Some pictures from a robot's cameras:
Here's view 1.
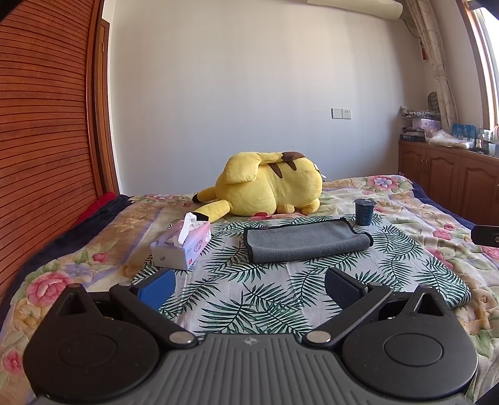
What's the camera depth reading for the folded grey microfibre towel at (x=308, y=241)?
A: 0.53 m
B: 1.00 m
A
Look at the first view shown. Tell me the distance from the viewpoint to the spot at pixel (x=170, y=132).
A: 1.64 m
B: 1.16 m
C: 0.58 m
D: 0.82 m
A
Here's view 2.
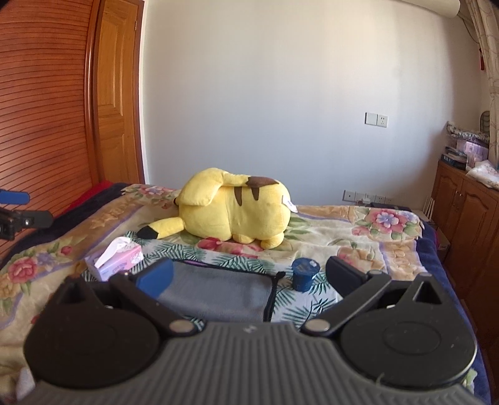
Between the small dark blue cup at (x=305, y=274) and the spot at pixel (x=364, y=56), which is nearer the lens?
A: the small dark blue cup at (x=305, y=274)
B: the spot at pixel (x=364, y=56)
A
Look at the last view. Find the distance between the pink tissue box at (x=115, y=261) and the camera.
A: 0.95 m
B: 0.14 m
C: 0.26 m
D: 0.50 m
D
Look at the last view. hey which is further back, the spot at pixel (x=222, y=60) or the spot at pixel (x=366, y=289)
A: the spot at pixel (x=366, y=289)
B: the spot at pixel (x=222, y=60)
B
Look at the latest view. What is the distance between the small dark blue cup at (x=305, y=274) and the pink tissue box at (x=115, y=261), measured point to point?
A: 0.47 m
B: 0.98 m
A
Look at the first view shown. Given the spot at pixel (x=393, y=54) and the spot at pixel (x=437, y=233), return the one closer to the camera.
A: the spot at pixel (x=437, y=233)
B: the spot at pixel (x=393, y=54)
A
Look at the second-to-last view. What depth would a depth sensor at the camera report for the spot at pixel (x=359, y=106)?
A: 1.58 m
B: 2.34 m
A
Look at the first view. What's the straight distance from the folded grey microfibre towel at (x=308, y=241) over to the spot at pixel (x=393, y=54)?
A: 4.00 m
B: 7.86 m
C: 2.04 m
C
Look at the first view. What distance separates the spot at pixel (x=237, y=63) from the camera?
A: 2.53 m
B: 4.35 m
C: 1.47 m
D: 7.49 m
C
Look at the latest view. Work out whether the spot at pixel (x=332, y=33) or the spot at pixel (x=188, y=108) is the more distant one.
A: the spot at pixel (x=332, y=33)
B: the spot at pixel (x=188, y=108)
B
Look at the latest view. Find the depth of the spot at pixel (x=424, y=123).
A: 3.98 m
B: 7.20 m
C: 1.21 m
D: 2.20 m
C
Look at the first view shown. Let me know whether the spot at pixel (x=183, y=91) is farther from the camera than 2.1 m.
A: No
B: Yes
A
